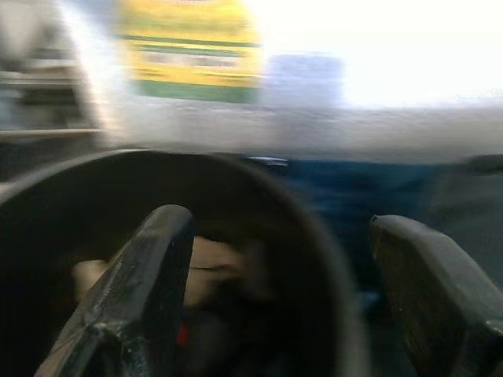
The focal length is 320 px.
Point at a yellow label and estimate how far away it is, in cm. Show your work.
Location: (191, 49)
Edge pixels: (125, 51), (258, 51)
Size in pixels = 258 - 125 = 133 px
True size ~ 8.8 cm
Distance from the camera = focal length * true size / size in pixels = 320 * 8.8 / 133 = 21.2 cm
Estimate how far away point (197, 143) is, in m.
0.284
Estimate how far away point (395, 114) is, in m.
0.248
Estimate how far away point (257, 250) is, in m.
0.341
